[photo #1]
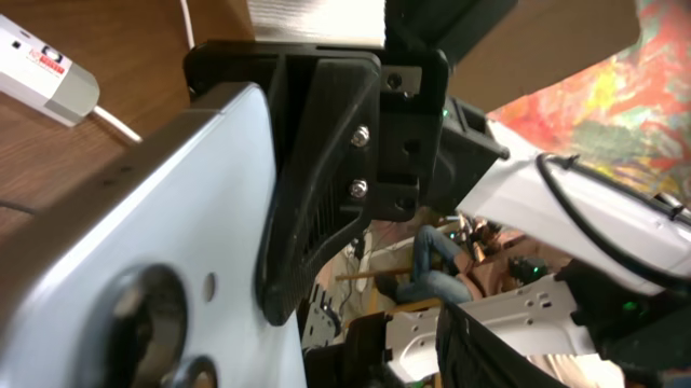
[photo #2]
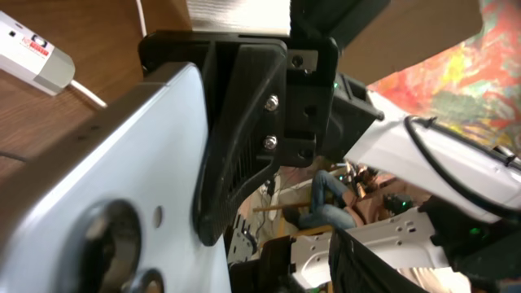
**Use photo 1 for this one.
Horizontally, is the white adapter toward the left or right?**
Left.

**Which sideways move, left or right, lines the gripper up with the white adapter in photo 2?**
Left.

